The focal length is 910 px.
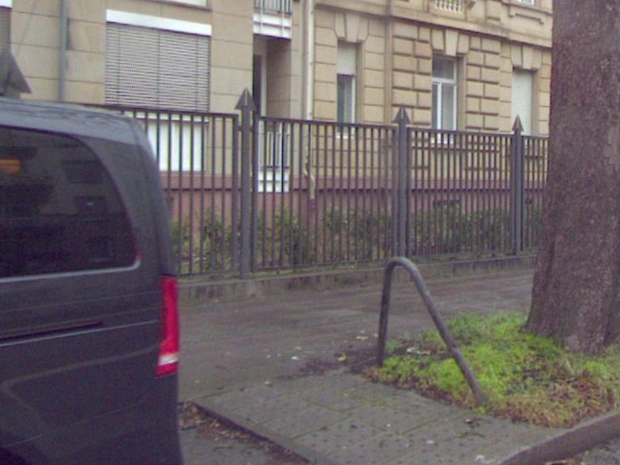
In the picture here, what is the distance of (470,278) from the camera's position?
1185 centimetres

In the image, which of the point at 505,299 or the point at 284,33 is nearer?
the point at 505,299

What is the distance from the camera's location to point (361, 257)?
44.5 ft

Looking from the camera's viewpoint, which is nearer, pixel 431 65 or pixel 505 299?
pixel 505 299

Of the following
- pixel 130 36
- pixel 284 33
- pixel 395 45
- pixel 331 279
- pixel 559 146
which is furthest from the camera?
pixel 395 45

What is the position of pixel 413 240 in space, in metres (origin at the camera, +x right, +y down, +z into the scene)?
(1.45, 0.10, 12.58)

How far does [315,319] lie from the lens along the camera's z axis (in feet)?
28.4

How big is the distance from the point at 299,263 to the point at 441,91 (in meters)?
11.5

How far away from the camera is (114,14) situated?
50.3 ft

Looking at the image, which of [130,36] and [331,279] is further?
[130,36]

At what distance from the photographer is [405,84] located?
19.9 metres

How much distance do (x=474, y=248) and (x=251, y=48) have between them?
6.32m

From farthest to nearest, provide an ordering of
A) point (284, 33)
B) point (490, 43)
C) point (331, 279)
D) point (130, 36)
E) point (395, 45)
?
point (490, 43)
point (395, 45)
point (284, 33)
point (130, 36)
point (331, 279)

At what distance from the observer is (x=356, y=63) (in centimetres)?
1937

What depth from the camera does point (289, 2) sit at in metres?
17.8

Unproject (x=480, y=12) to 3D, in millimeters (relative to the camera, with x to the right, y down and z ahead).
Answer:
(4154, -5135, 21621)

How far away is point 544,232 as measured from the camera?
707 centimetres

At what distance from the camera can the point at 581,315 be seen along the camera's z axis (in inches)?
263

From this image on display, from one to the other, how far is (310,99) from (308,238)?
778cm

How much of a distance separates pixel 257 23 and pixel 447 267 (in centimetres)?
738

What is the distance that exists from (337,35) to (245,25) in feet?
7.72

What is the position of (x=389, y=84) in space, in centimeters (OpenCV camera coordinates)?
(177, -312, 1970)

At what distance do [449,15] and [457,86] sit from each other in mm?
1773
